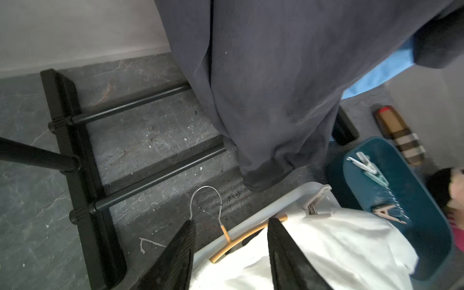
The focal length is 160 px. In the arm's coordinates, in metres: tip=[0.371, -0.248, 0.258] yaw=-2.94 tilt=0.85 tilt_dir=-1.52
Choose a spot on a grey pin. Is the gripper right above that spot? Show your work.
Grey pin: at (317, 201)
Where the gripper would land: (211, 213)
Offset right in the image: about 0.140 m
Offset up in the image: about 0.018 m
Image right, in the arm's axes = (cos(yaw), sin(yaw)) = (cos(-2.94), sin(-2.94)) = (-0.980, -0.200)
Image up, in the arm's axes = (-sin(yaw), cos(yaw)) = (0.200, -0.980)
Move = offset right * image right + offset up * image up = 0.140 * (-0.980, -0.200) + 0.018 * (0.200, -0.980) = (-0.134, -0.046) m
Target = tip + move = (0.371, -0.248) + (-0.134, -0.046) = (0.237, -0.294) m
Length of the move = sqrt((-0.134)^2 + (-0.046)^2) = 0.142 m
Lined up (within 0.02 m)? 0.142 >= 0.02, so no
